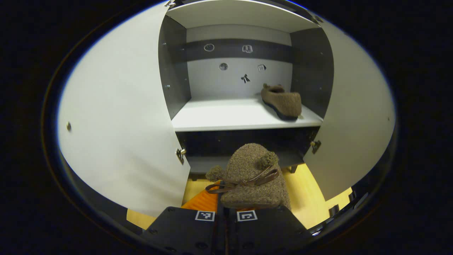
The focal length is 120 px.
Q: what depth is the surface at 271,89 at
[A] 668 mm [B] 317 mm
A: B
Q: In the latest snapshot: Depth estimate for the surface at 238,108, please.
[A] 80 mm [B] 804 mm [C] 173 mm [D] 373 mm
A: D
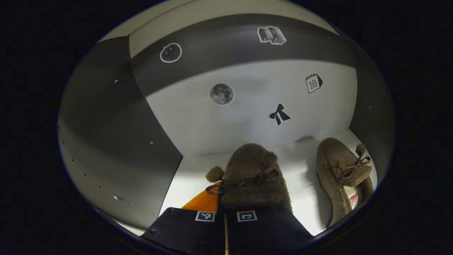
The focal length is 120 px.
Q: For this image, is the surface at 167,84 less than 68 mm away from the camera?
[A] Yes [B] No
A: B
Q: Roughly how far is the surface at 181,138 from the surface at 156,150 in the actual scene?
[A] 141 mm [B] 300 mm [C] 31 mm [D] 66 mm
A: D
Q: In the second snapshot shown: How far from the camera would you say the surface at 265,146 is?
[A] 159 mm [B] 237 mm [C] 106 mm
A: B
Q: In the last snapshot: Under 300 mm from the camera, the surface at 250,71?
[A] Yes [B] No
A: A
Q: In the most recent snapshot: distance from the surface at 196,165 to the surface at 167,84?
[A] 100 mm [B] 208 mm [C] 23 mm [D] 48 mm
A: B
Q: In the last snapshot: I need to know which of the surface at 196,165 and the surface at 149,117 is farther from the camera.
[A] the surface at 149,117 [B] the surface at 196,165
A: B
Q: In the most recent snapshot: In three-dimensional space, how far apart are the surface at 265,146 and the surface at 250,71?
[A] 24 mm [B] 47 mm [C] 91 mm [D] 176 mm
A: D
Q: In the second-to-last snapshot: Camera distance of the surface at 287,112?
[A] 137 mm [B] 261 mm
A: B
